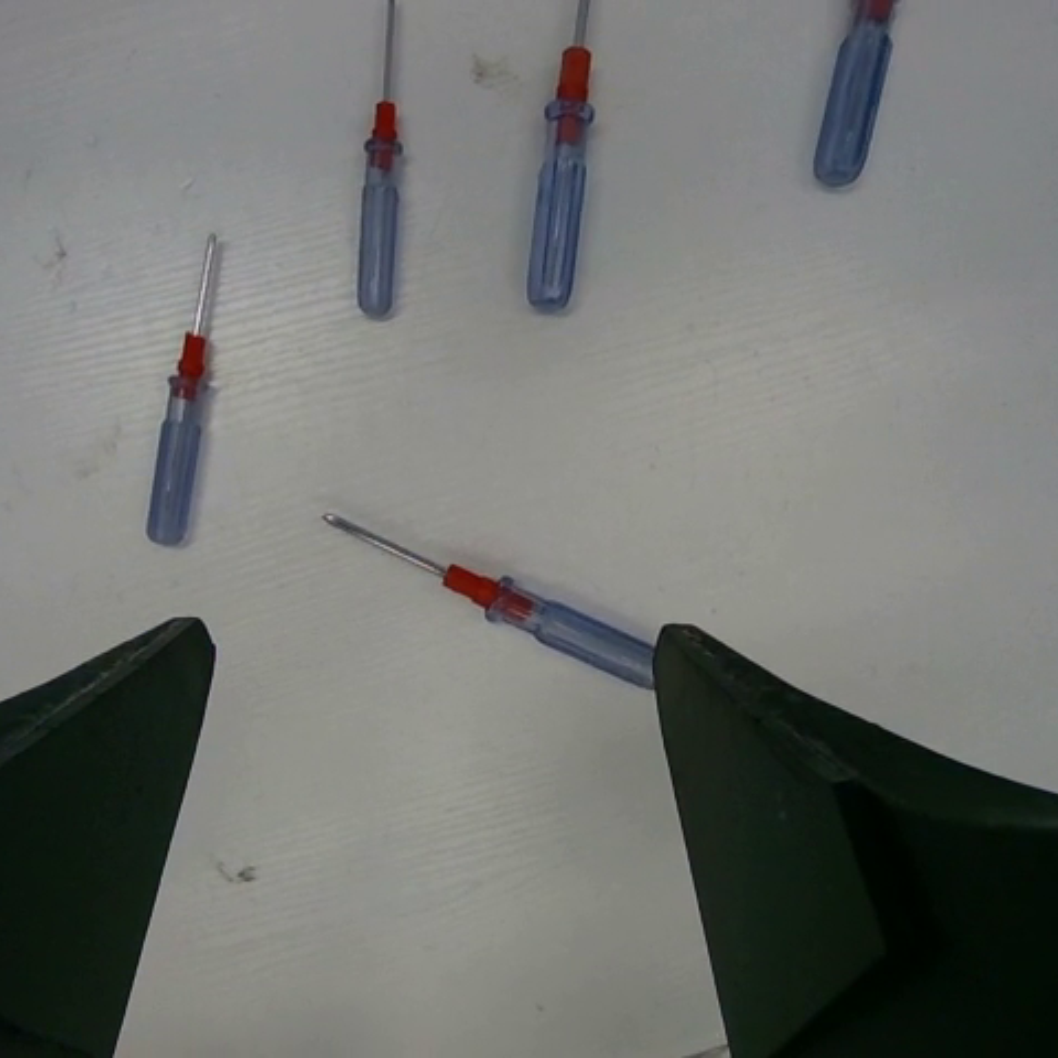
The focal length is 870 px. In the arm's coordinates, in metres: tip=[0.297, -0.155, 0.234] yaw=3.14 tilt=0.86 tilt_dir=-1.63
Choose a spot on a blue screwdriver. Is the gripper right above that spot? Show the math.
Blue screwdriver: at (858, 78)
Going straight down, the gripper lands at: (414, 571)
Gap right in the picture ≈ 0.180 m
Gap up in the picture ≈ 0.201 m
Picture right, in the arm's axes = (cos(yaw), sin(yaw)) = (cos(3.14), sin(3.14)) = (-1.000, 0.002)
Picture up, in the arm's axes = (-sin(yaw), cos(yaw)) = (-0.002, -1.000)
Move = gap right × picture right + gap up × picture up = 0.180 × (-1.000, 0.002) + 0.201 × (-0.002, -1.000) = (-0.180, -0.201) m
New position = tip + move = (0.297, -0.155) + (-0.180, -0.201) = (0.117, -0.356) m
Distance to move = √((-0.180)² + (-0.201)²) = 0.270 m
Lined up (within 0.02 m)? 0.270 ≥ 0.02, so no
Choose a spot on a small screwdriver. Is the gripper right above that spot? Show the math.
Small screwdriver: at (565, 629)
Going straight down, the gripper lands at: (414, 571)
Gap right in the picture ≈ 0.061 m
Gap up in the picture ≈ -0.023 m
Picture right, in the arm's axes = (cos(yaw), sin(yaw)) = (cos(3.14), sin(3.14)) = (-1.000, 0.002)
Picture up, in the arm's axes = (-sin(yaw), cos(yaw)) = (-0.002, -1.000)
Move = gap right × picture right + gap up × picture up = 0.061 × (-1.000, 0.002) + (-0.023) × (-0.002, -1.000) = (-0.061, 0.023) m
New position = tip + move = (0.297, -0.155) + (-0.061, 0.023) = (0.236, -0.132) m
Distance to move = √((-0.061)² + 0.023²) = 0.065 m
Lined up (within 0.02 m)? 0.065 ≥ 0.02, so no
